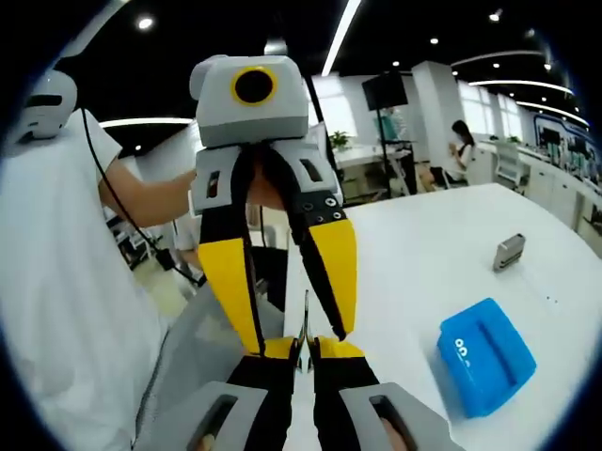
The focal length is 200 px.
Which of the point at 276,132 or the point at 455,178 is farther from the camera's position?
the point at 455,178

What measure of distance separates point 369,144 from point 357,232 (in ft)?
13.832

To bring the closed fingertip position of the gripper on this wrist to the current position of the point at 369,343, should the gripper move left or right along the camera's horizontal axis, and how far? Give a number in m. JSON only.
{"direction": "right", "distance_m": 0.104}

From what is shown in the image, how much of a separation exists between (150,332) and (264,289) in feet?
2.352

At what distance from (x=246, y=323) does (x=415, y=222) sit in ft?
2.070

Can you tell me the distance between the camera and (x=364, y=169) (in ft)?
8.375

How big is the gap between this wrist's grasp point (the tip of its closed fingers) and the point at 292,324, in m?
0.256

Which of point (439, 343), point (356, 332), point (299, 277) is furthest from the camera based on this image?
point (299, 277)

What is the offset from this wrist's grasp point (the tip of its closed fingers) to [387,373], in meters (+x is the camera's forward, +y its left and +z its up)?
(0.102, -0.120, -0.134)

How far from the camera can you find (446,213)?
0.557 m

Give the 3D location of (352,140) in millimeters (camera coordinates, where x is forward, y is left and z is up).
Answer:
(3989, -1104, 2263)

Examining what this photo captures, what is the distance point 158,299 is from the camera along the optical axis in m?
1.992

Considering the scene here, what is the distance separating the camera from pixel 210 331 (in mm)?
261

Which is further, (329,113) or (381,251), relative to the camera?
(329,113)

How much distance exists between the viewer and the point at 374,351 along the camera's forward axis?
0.876 feet

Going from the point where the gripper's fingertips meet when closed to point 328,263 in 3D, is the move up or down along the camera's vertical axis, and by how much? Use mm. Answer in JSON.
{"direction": "up", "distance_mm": 53}

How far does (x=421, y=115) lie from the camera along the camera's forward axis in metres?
3.381

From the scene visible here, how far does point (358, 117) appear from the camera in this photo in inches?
146.18

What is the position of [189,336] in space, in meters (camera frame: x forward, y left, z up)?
(0.230, 0.164, -0.139)

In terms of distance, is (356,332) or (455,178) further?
(455,178)

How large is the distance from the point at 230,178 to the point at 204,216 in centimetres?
2.8

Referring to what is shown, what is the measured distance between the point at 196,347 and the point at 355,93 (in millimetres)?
4889

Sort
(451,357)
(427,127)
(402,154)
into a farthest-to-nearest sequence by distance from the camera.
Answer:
(427,127), (402,154), (451,357)

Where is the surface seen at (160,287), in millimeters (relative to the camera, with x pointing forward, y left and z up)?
(2248, 2024, -656)

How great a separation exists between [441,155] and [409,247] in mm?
4060

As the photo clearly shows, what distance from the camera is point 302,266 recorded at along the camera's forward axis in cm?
51.7

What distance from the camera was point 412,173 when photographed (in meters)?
2.283
